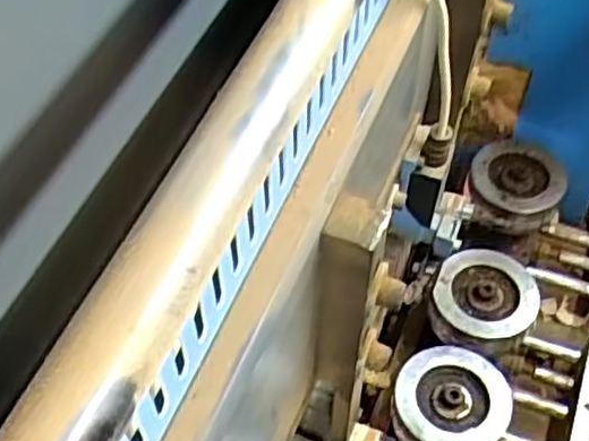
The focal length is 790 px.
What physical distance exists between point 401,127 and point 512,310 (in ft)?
0.54

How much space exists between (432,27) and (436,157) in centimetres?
8.2

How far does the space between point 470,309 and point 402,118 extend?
0.16m

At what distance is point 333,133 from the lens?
33.2 cm

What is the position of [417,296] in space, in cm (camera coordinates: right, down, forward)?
(8.9, 5.5, 57.4)

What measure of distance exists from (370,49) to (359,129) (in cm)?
4.4

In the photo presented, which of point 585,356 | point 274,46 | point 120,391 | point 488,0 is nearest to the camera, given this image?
point 120,391

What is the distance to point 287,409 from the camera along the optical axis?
1.215ft

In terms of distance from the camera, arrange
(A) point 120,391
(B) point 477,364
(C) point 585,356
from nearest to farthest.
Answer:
(A) point 120,391 → (B) point 477,364 → (C) point 585,356

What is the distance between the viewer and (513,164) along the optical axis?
2.064ft

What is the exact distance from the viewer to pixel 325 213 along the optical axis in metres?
0.31

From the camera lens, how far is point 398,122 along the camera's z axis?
462 mm

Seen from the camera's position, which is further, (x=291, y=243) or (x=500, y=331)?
(x=500, y=331)

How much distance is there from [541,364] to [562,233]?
13.3 cm

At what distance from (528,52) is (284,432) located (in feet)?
1.33

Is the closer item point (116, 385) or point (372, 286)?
point (116, 385)

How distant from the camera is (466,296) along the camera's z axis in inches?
21.95

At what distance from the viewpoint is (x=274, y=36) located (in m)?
0.18

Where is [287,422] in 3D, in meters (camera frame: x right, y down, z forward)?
(-0.004, 0.096, 0.375)

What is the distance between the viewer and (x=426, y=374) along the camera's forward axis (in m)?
0.52

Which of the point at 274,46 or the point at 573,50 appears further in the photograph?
the point at 573,50

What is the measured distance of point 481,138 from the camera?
2.334 ft

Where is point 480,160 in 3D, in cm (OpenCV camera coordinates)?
(14.7, -4.8, 63.0)
